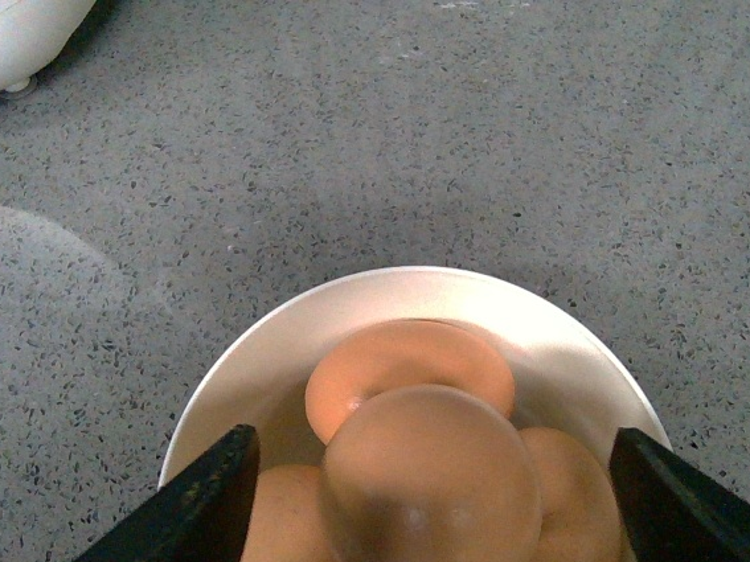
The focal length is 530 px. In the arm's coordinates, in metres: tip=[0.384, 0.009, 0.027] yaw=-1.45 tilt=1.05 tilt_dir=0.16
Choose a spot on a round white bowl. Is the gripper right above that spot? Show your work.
Round white bowl: at (576, 389)
Spot straight below the gripper: (425, 442)
Error right in the image ≈ 0.039 m
Error up in the image ≈ 0.022 m
Image right, in the arm's axes = (cos(yaw), sin(yaw)) = (cos(-1.45), sin(-1.45)) = (0.121, -0.993)
Image up, in the arm's axes = (-sin(yaw), cos(yaw)) = (0.993, 0.121)
Move = error right · image right + error up · image up = 0.039 · (0.121, -0.993) + 0.022 · (0.993, 0.121) = (0.027, -0.036) m
Goal = tip + move = (0.384, 0.009) + (0.027, -0.036) = (0.411, -0.027) m
Distance to move = √(0.027² + (-0.036)²) = 0.045 m
Lined up (within 0.02 m)? 0.045 ≥ 0.02, so no
